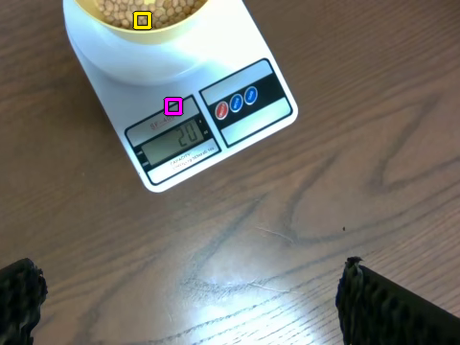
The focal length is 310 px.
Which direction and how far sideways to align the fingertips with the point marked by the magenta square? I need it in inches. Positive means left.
+0.7
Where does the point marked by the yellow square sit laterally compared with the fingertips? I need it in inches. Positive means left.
+1.6
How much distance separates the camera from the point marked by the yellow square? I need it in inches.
9.4
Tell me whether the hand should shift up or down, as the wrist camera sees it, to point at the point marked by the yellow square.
up
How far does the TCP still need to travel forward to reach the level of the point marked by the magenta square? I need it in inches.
7.6
